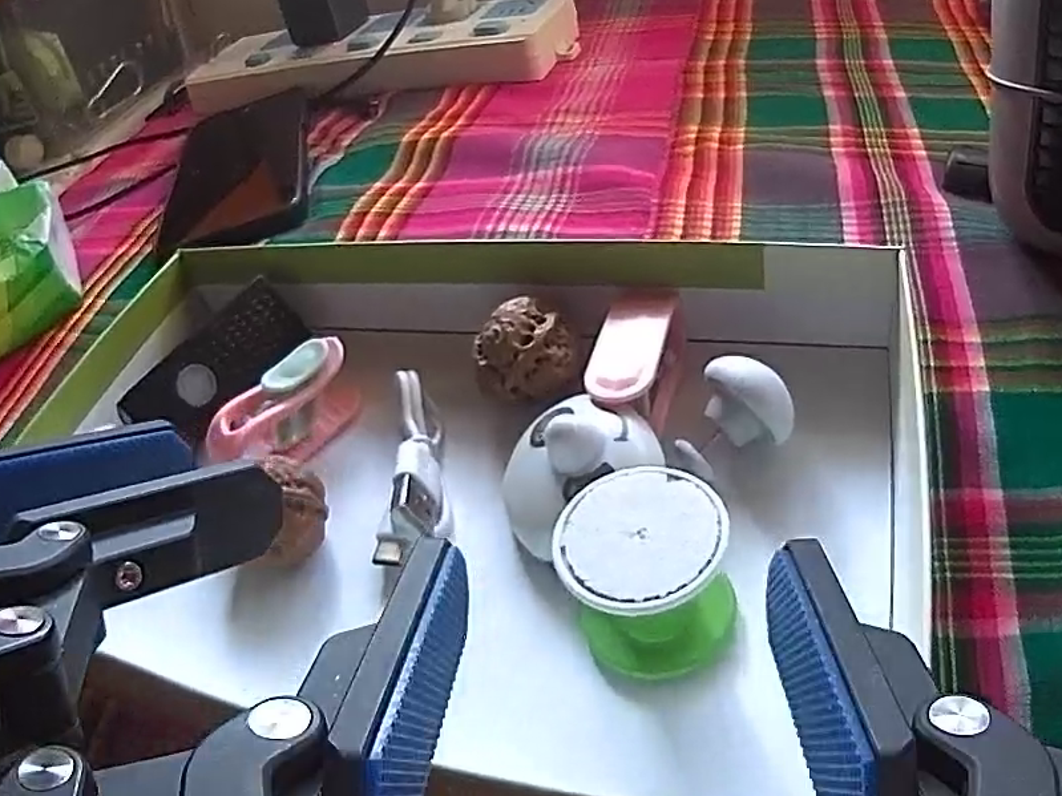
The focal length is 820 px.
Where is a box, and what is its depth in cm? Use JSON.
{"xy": [685, 767], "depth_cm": 14.6}
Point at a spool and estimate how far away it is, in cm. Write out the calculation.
Location: (641, 540)
Edges: (560, 580), (723, 567)
Size in pixels = √((723 - 560)² + (580 - 567)²) = 164 px
Real size ≈ 3.0 cm
Distance = focal length · real size / size in pixels = 820 · 3.0 / 164 = 15.0 cm
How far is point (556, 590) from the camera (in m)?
0.18
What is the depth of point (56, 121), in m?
0.49
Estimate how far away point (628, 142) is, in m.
0.34
